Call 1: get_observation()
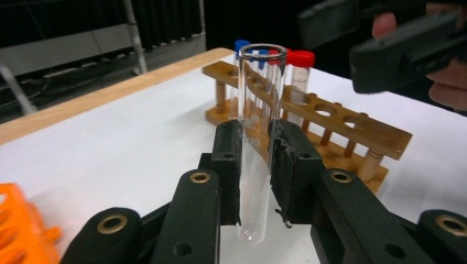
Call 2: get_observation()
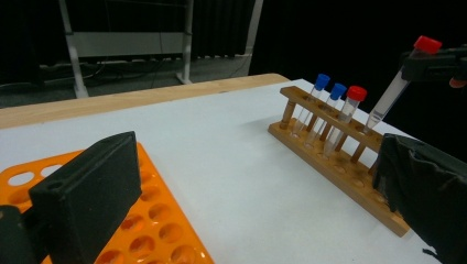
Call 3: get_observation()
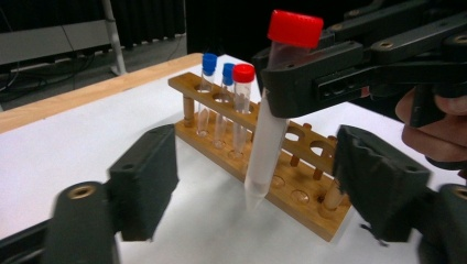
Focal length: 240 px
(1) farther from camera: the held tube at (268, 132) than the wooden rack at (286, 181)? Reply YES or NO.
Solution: NO.
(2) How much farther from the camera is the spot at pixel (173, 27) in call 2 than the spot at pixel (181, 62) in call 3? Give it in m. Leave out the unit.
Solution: 1.43
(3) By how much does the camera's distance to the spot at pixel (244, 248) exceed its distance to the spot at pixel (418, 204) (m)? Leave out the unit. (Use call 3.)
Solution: 0.15
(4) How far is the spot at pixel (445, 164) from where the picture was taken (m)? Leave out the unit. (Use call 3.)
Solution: 0.15
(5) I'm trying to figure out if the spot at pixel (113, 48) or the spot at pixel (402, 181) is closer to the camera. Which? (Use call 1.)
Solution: spot at pixel (402, 181)
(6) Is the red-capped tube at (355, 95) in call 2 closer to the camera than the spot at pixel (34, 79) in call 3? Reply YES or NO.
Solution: YES.
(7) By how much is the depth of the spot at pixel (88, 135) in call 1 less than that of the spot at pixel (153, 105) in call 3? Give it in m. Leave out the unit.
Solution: 0.06
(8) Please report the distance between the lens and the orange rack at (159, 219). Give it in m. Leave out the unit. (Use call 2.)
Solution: 0.20
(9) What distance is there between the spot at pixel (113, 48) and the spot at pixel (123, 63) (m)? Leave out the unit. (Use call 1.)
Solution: 0.42
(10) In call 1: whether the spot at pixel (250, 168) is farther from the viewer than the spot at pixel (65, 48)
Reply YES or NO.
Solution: NO.
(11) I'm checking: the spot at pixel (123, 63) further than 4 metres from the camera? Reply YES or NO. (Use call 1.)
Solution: NO.
